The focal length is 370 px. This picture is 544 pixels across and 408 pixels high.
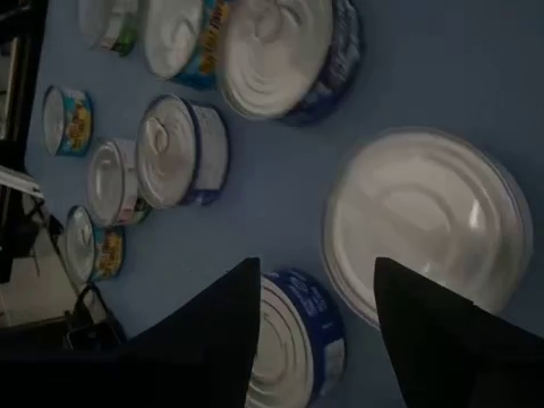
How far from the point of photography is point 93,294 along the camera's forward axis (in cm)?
43.6

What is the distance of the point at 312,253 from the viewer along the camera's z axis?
0.230 meters

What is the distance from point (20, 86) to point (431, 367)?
0.717 metres

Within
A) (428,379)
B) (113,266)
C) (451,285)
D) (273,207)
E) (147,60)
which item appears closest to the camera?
(428,379)

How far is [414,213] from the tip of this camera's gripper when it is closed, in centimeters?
6.7

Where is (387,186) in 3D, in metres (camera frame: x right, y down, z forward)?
(0.052, -0.008, 0.163)

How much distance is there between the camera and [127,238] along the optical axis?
396 mm

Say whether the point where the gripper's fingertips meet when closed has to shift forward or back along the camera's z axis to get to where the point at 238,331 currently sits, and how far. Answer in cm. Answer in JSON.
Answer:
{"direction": "back", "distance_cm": 3.6}

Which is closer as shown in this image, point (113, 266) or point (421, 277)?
point (421, 277)

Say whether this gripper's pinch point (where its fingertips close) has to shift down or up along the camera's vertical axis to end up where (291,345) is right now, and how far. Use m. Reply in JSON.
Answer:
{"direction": "down", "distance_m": 0.058}

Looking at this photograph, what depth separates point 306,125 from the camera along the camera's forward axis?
0.747 feet

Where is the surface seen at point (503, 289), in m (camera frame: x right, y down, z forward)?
(0.090, 0.033, 0.138)

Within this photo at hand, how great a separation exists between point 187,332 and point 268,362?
166 mm

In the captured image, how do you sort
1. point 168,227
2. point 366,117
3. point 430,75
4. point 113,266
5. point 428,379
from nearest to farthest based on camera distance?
1. point 428,379
2. point 430,75
3. point 366,117
4. point 168,227
5. point 113,266

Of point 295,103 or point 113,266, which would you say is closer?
point 295,103

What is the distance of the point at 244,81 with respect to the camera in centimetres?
21.7

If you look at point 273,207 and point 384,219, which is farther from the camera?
point 273,207

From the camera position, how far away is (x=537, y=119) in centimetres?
14.9

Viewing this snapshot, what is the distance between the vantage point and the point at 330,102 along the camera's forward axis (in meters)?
0.208

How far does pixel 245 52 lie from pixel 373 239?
0.435 feet

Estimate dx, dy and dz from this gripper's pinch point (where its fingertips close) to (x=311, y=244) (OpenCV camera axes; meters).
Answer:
(0.010, 0.006, 0.122)

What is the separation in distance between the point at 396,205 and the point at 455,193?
0.025 metres

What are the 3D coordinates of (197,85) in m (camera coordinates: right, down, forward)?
(-0.058, -0.092, 0.289)

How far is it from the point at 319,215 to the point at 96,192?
24.8 centimetres

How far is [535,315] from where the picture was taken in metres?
0.151

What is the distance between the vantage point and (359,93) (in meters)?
0.206

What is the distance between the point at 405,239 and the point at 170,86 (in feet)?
0.852
